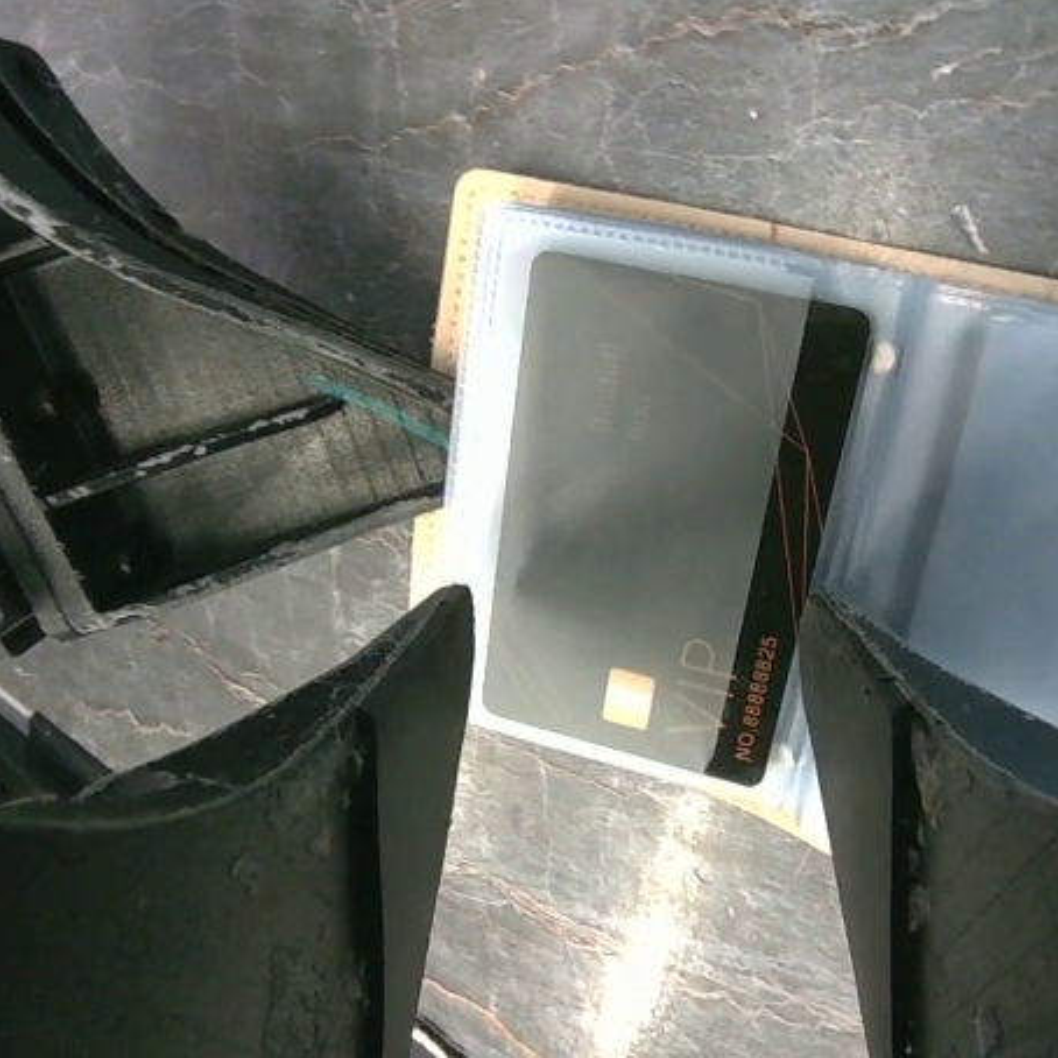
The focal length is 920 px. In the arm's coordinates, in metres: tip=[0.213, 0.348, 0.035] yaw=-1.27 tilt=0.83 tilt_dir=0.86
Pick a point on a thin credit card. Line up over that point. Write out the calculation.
Thin credit card: at (683, 404)
Spot straight below the gripper: (659, 594)
Error right in the picture ≈ 0.004 m
Error up in the picture ≈ 0.033 m
Picture right, in the arm's axes = (cos(yaw), sin(yaw)) = (cos(-1.27), sin(-1.27)) = (0.296, -0.955)
Picture up, in the arm's axes = (-sin(yaw), cos(yaw)) = (0.955, 0.296)
Move = error right × picture right + error up × picture up = 0.004 × (0.296, -0.955) + 0.033 × (0.955, 0.296) = (0.033, 0.006) m
New position = tip + move = (0.213, 0.348) + (0.033, 0.006) = (0.246, 0.354) m
Length of the move = √(0.033² + 0.006²) = 0.034 m
Lined up to begin with (within 0.02 m)? 0.034 ≥ 0.02, so no
